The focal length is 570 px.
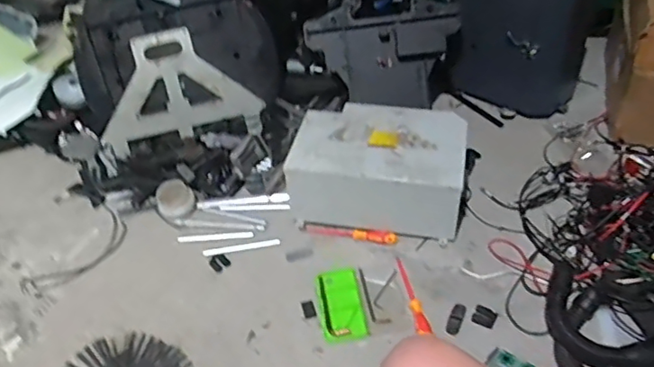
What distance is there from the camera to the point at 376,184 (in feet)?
4.550

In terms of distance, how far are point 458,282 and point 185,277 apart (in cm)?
67.5

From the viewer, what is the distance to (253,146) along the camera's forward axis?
5.412 feet

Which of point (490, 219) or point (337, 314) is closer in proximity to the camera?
point (337, 314)

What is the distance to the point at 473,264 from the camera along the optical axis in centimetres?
140.7

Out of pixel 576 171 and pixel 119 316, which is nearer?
pixel 119 316

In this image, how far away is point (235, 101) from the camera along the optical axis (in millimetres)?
1711

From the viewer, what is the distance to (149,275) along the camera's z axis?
4.806 ft

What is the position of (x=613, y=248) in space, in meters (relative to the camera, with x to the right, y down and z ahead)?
(0.671, 0.153, 1.343)

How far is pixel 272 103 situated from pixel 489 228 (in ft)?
2.413

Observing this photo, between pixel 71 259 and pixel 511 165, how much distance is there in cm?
130.7

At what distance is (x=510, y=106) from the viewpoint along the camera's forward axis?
1.853m

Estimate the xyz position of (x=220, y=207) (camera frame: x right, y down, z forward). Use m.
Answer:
(-0.302, 0.068, 1.625)

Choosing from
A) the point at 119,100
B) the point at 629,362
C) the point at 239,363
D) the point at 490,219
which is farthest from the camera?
the point at 119,100

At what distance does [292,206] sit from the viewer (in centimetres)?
151.4

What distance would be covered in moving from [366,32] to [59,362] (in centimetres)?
118.2

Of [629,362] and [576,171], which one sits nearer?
[629,362]

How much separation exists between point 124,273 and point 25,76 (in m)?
1.030

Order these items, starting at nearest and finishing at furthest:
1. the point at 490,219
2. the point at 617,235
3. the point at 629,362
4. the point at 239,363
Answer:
1. the point at 629,362
2. the point at 239,363
3. the point at 617,235
4. the point at 490,219

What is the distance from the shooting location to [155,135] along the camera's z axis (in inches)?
68.16

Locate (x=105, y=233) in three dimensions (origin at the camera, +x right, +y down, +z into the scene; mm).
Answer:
(-611, 138, 1586)

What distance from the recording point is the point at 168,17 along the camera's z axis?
5.430 ft

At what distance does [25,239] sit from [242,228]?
0.608 meters
